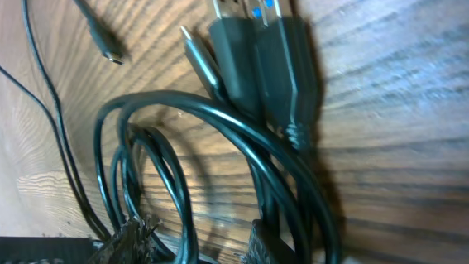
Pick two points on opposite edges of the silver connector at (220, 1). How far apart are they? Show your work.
Physical size ≈ 1.1 cm
Endpoints: (208, 2), (242, 1)
Size in the image = √((242 - 208)² + (2 - 1)²) = 34 px
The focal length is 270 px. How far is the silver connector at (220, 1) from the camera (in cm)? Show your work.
Depth = focal length × physical size / size in the image = 270 × 1.1 / 34 = 8.7 cm
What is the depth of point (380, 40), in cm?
6.5
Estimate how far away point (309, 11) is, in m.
0.07
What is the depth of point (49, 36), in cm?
23.6
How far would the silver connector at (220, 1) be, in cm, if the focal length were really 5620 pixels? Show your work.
Depth = focal length × physical size / size in the image = 5620 × 1.1 / 34 = 181.8 cm
